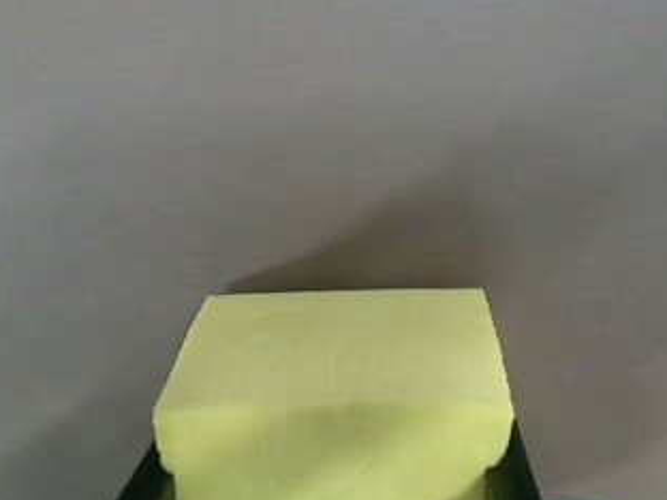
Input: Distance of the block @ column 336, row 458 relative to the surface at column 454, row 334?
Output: 3.4 centimeters
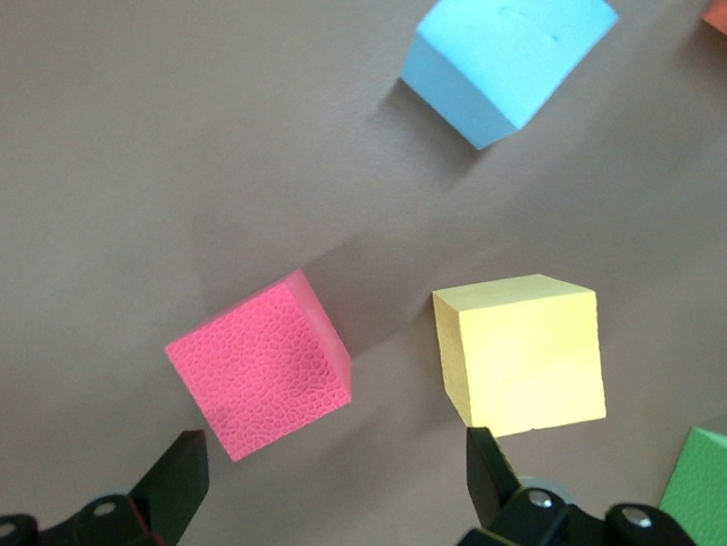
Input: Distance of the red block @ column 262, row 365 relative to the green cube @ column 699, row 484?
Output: 25.8 centimeters
